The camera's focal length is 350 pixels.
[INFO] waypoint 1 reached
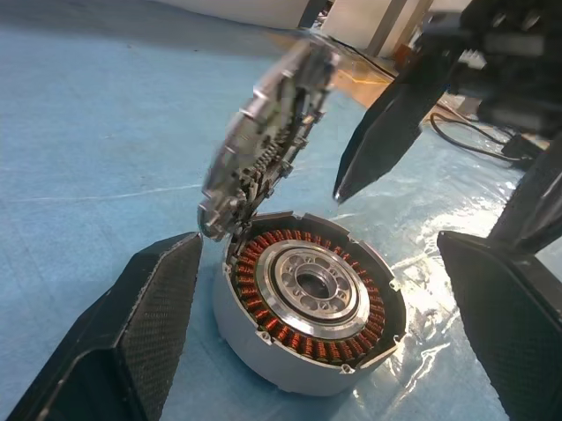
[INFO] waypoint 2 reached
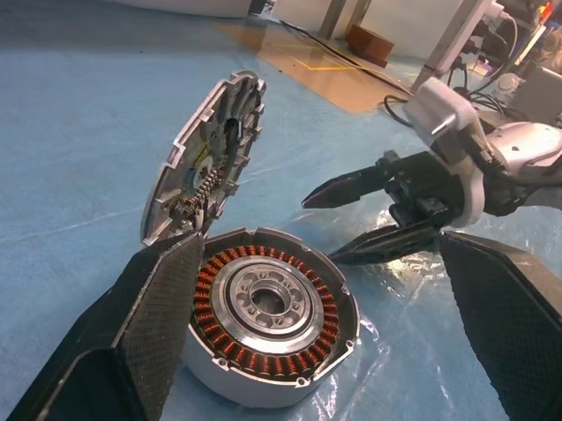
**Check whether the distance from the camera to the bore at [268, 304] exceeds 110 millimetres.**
yep

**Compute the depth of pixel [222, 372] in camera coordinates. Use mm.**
approx. 138 millimetres

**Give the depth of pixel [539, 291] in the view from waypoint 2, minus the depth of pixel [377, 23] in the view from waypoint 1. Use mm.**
-830 millimetres

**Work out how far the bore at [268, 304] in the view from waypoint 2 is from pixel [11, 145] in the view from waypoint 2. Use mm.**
approx. 211 millimetres

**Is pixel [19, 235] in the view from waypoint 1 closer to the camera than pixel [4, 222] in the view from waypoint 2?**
yep

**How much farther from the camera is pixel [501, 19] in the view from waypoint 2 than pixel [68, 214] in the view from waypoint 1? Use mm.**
515 millimetres

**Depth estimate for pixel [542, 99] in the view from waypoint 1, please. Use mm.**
approx. 124 millimetres

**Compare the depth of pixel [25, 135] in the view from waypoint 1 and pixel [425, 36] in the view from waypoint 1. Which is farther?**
pixel [25, 135] in the view from waypoint 1

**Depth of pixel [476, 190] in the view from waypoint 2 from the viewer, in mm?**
approx. 232 millimetres

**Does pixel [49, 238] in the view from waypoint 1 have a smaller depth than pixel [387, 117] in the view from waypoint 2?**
yep

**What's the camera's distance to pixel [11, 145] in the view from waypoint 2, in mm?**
approx. 236 millimetres

